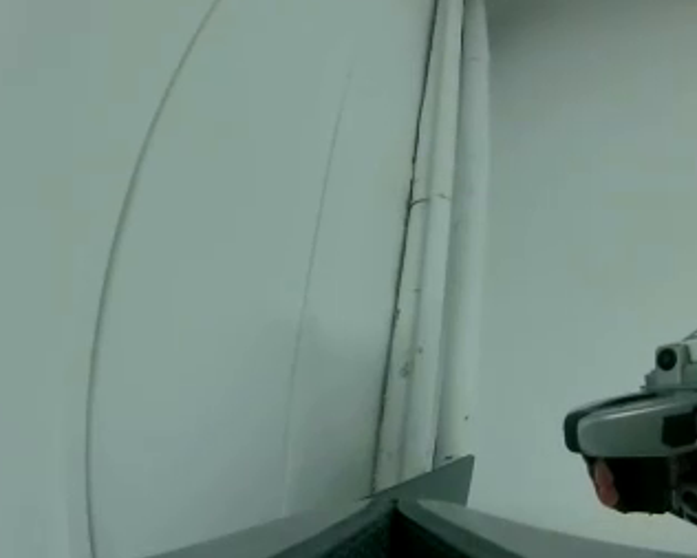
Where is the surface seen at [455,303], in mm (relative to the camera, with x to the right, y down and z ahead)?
(266, 56, 804)

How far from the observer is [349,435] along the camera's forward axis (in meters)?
0.571

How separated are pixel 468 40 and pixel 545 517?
5.244ft

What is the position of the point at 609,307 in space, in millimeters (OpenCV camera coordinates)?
(699, 51, 740)

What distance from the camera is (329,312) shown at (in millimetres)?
560

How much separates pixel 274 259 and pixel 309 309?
9.8 cm

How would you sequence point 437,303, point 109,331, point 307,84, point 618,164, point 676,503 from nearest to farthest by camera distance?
point 676,503, point 109,331, point 307,84, point 437,303, point 618,164

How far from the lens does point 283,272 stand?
0.494m

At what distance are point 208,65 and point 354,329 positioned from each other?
0.468 metres

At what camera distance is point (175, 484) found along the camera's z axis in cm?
33.2

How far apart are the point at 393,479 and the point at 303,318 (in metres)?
0.369

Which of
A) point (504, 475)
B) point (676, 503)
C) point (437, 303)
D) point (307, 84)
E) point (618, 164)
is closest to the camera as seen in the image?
point (676, 503)

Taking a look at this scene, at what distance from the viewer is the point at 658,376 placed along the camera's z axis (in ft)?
0.592

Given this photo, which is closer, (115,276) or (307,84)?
(115,276)

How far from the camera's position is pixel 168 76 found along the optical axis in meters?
0.373

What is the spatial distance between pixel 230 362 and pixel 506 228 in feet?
2.844

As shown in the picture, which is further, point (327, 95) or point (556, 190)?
point (556, 190)

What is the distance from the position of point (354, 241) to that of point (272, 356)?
10.43 inches

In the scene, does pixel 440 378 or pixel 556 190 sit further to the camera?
pixel 556 190

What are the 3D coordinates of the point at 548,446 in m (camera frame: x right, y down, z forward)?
(0.517, 0.423, 0.695)

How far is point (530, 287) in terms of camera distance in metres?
0.860

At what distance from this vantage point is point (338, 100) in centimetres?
60.9

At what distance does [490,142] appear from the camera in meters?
1.072
